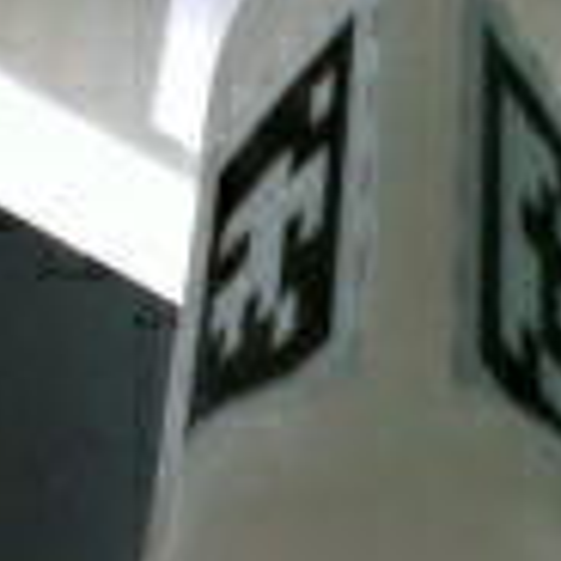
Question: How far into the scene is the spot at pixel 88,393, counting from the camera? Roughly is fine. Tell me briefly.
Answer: Approximately 263 mm.

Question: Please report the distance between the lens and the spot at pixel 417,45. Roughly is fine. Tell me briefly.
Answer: Close to 91 mm.

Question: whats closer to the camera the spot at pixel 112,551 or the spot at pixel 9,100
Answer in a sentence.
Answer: That's the spot at pixel 9,100.

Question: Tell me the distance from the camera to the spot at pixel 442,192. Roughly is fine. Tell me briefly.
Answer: About 84 mm from the camera.

